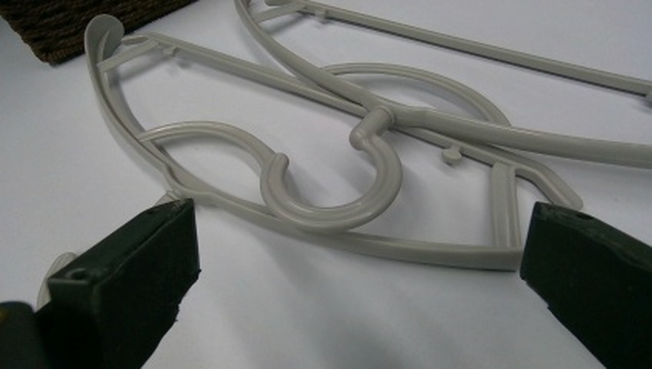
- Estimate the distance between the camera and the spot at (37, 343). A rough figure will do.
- Around 5 centimetres
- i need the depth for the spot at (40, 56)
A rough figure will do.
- Around 29 centimetres
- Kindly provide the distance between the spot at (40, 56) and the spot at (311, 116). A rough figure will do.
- Around 26 centimetres
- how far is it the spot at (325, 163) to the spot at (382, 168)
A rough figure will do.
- Around 4 centimetres
